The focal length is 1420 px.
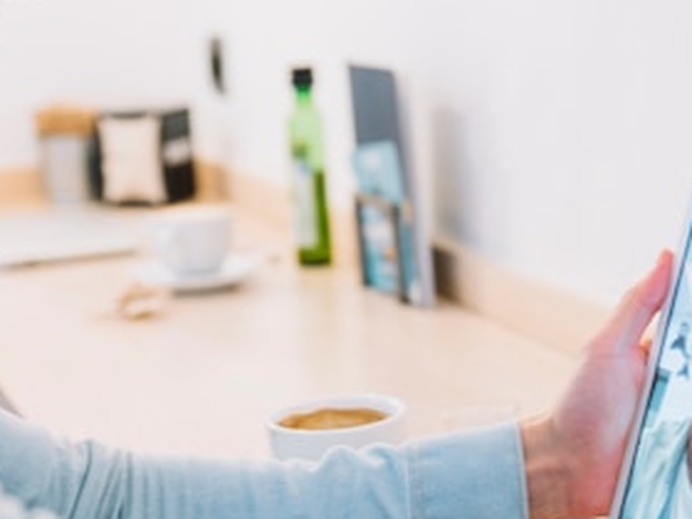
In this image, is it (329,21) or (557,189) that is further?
(329,21)

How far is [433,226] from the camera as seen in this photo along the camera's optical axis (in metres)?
1.75

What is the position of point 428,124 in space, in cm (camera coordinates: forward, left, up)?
(173, -10, 16)

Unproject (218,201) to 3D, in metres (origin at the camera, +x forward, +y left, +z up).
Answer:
(2.46, 0.21, 0.10)

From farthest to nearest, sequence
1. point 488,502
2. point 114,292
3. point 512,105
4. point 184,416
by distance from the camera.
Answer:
point 114,292
point 512,105
point 184,416
point 488,502

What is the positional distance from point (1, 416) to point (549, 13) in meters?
0.77

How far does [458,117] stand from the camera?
5.43ft

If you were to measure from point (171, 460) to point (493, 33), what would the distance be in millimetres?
790

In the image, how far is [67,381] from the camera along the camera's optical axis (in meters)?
1.43

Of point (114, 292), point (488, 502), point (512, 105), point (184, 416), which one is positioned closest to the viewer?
point (488, 502)

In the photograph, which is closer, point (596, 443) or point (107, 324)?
point (596, 443)

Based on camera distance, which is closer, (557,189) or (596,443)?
(596,443)

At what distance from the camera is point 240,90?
235 cm

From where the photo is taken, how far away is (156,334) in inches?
62.9

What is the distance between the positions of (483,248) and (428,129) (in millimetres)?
184

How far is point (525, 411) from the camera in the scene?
1.24 m

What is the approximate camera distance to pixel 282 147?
2213 mm

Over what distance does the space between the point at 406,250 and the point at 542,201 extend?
0.22 m

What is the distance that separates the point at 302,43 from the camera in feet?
6.82

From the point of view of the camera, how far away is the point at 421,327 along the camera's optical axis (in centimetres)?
156

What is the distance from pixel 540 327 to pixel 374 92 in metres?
0.37

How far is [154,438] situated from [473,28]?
631 mm

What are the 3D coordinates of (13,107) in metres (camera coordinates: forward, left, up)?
(2.57, 0.58, 0.26)
